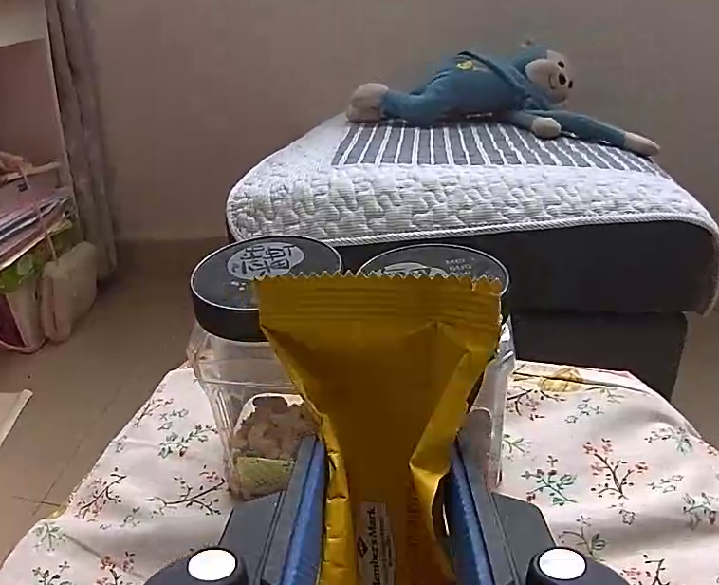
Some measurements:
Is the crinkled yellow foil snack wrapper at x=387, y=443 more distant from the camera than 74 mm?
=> yes
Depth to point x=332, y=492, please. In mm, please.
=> 111 mm
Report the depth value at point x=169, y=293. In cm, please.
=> 127.8 cm
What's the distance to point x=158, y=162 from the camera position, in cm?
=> 126.8 cm
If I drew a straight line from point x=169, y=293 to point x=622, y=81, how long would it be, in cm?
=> 108.3 cm
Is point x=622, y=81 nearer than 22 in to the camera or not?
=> no
